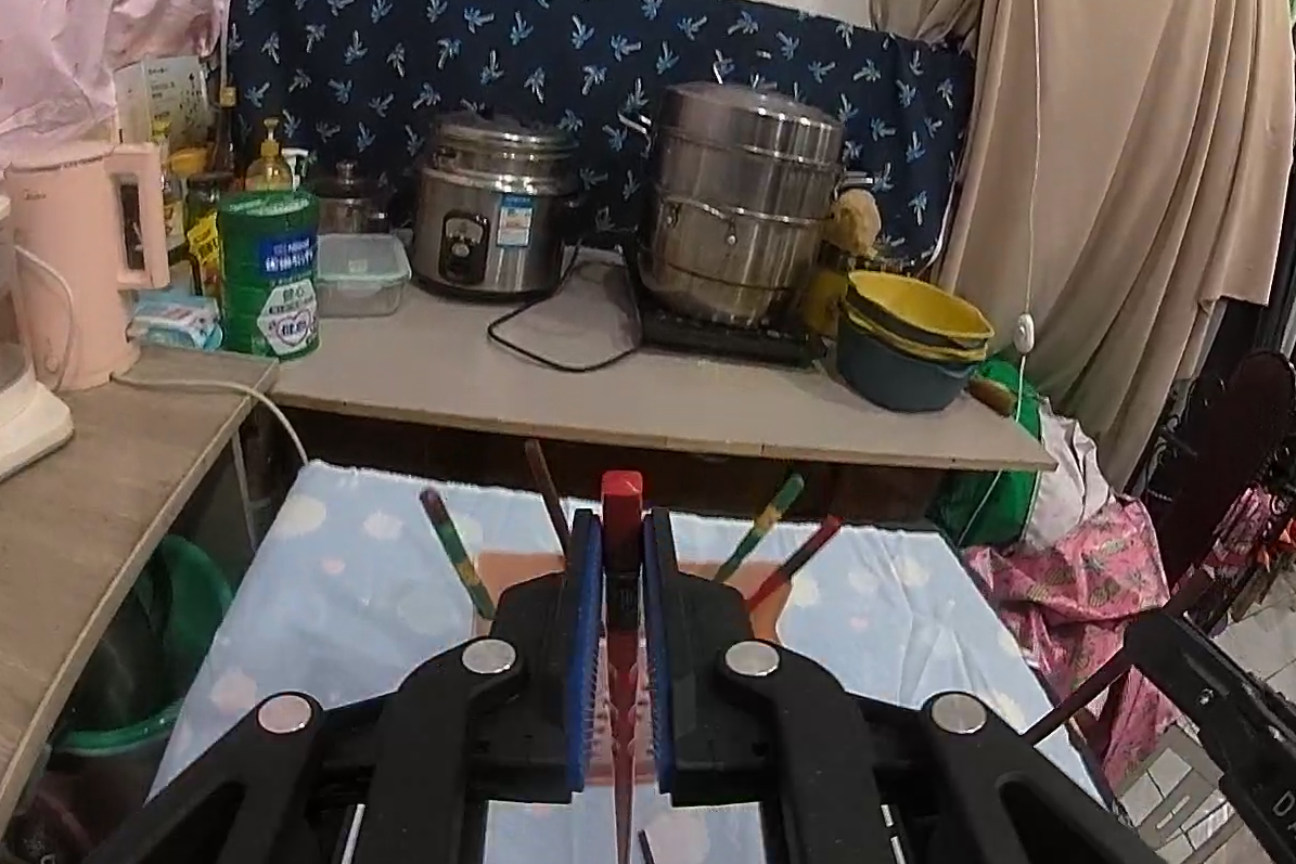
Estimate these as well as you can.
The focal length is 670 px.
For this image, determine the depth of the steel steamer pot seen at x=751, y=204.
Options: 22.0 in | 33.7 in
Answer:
33.7 in
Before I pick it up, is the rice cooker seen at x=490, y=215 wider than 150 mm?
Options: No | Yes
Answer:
Yes
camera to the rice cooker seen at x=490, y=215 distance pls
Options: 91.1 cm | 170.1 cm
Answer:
91.1 cm
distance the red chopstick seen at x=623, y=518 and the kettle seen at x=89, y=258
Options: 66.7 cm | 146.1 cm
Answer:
66.7 cm
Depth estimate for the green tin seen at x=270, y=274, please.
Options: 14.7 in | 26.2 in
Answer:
26.2 in
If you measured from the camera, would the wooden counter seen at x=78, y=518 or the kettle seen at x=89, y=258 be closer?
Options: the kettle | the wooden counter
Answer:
the wooden counter
